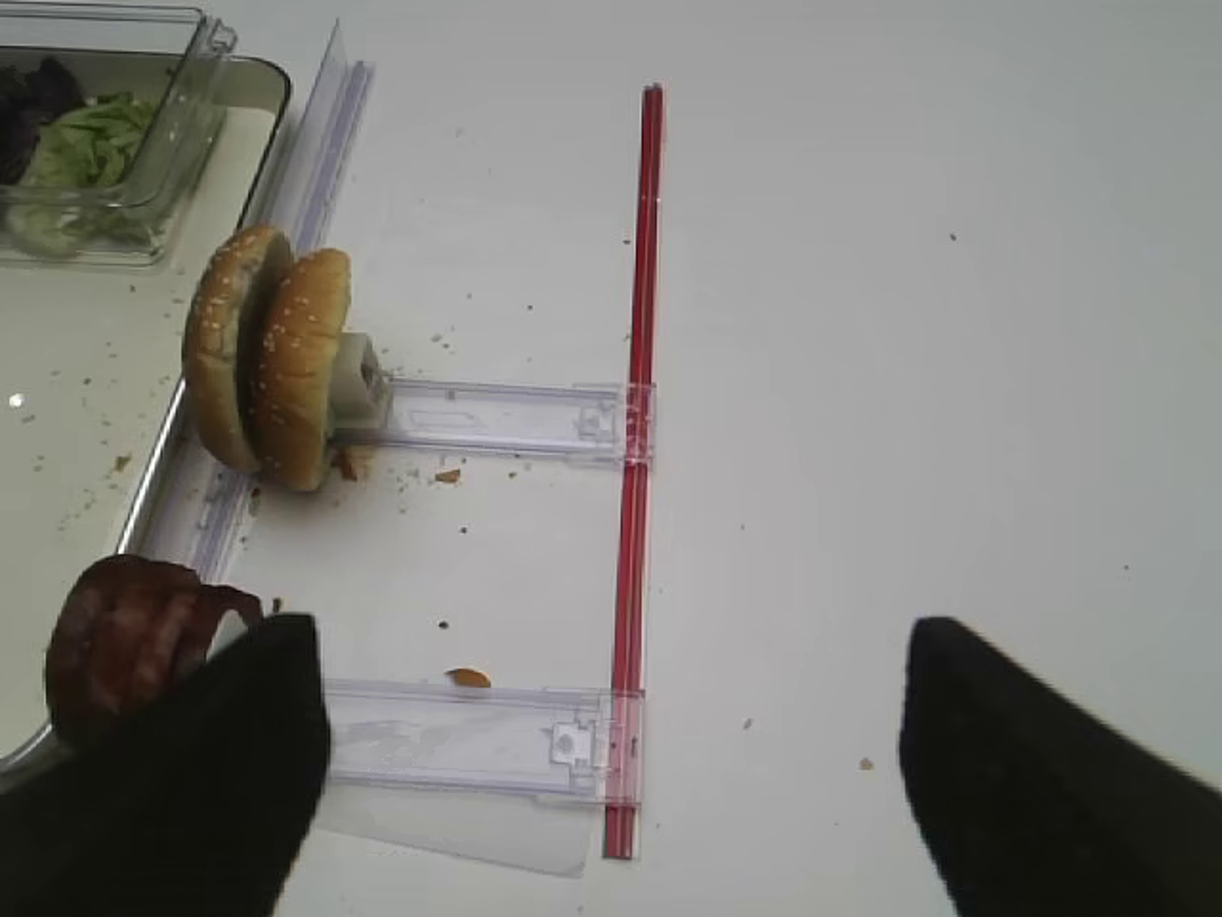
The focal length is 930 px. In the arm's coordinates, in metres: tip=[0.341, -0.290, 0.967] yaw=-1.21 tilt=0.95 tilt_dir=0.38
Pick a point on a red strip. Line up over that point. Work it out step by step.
Red strip: pixel (634, 507)
Going straight down, the gripper lands at: (622, 900)
Offset right in the image ~ 0.005 m
Offset up in the image ~ 0.144 m
Image right, in the arm's axes = (cos(yaw), sin(yaw)) = (cos(-1.21), sin(-1.21)) = (0.353, -0.936)
Image up, in the arm's axes = (-sin(yaw), cos(yaw)) = (0.936, 0.353)
Move = offset right * image right + offset up * image up = 0.005 * (0.353, -0.936) + 0.144 * (0.936, 0.353) = (0.137, 0.046) m
Goal = tip + move = (0.341, -0.290) + (0.137, 0.046) = (0.478, -0.244) m
Distance to move = sqrt(0.137**2 + 0.046**2) = 0.145 m
Already lined up (within 0.02 m)? 0.145 >= 0.02, so no
